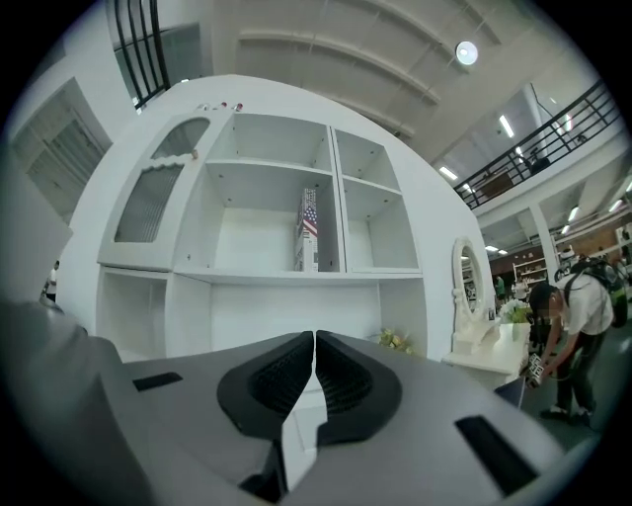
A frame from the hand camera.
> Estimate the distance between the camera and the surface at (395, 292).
Approximately 55.2 centimetres.
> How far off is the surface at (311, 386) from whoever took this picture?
Approximately 46.4 centimetres.
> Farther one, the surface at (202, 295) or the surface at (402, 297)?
The surface at (402, 297).
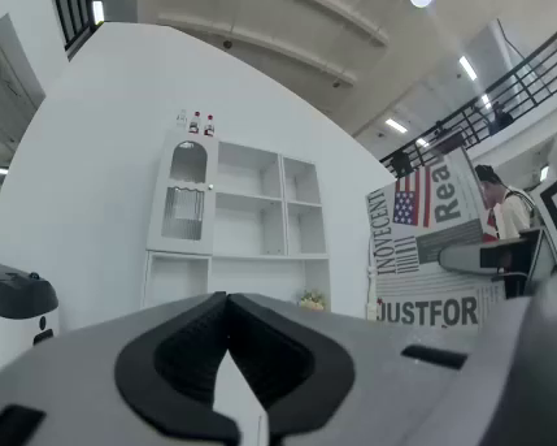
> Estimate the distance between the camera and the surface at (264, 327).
Approximately 8.3 centimetres.
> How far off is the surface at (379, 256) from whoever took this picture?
Approximately 30.5 centimetres.
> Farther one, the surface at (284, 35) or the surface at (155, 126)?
The surface at (284, 35).
